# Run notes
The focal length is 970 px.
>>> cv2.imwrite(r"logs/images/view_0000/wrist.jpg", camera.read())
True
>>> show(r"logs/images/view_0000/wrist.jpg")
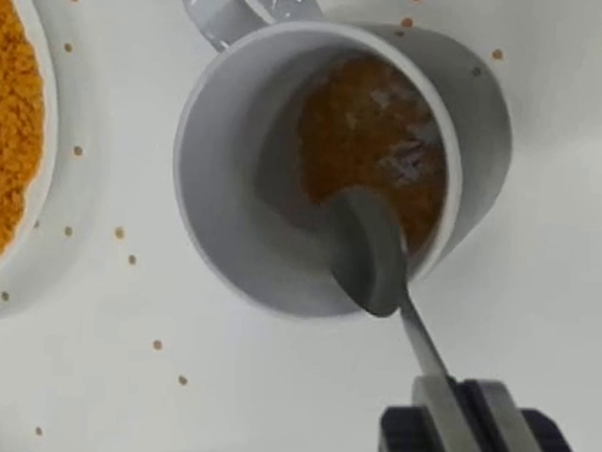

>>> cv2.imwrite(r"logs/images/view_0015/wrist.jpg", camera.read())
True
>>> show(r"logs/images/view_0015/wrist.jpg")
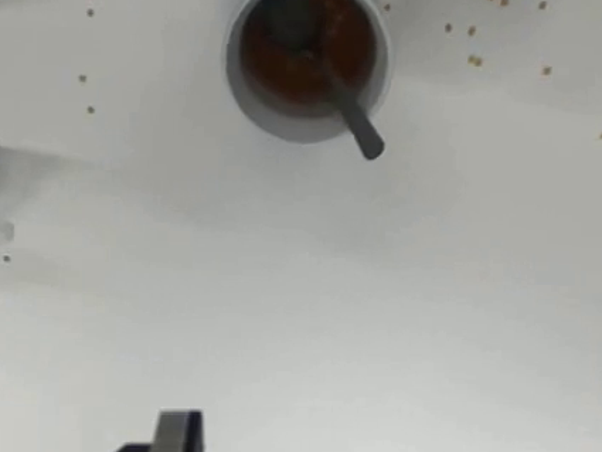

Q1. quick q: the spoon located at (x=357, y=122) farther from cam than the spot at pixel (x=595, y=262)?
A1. no

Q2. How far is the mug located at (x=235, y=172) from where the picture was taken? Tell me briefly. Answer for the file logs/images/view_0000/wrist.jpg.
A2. The depth is 32.9 centimeters.

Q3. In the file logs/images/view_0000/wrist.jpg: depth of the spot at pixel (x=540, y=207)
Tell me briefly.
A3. I'd estimate 35.9 centimeters.

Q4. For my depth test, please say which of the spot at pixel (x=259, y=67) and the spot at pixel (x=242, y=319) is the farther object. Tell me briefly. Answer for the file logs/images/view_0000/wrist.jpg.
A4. The spot at pixel (x=242, y=319) is the more distant one.

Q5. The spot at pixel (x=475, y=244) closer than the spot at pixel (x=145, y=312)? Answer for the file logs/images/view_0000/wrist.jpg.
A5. yes

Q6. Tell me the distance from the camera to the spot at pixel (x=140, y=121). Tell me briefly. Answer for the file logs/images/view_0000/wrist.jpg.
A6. About 41.3 centimeters from the camera.

